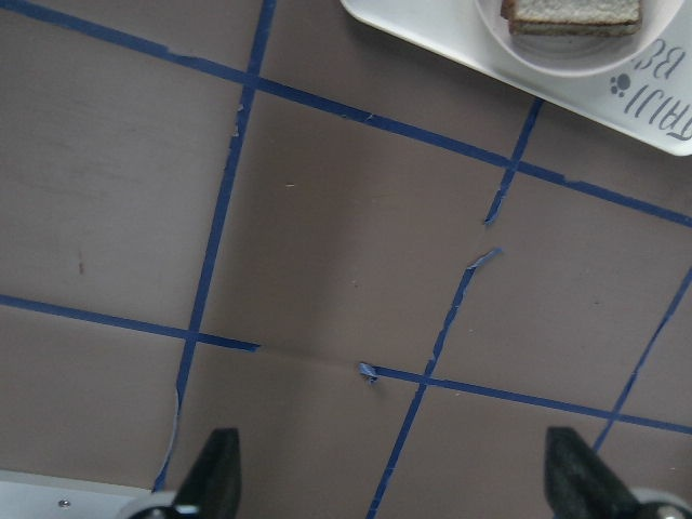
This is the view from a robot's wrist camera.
tool tip to the bread near [532, 16], distance please
(1) 69.5 cm
(2) 49.2 cm
(3) 34.8 cm
(4) 98.1 cm
3
Looking at this frame, should the TCP go left to align with the plate near [568, 56]?
(1) Yes
(2) No
2
Would the gripper still be short of the plate near [568, 56] after advancing 16 cm in the direction it points?
(1) Yes
(2) No
1
In the gripper's frame, where vertically is the plate near [568, 56] compared with the gripper's line of pointing?
(1) down 20.1 cm
(2) up 20.1 cm
2
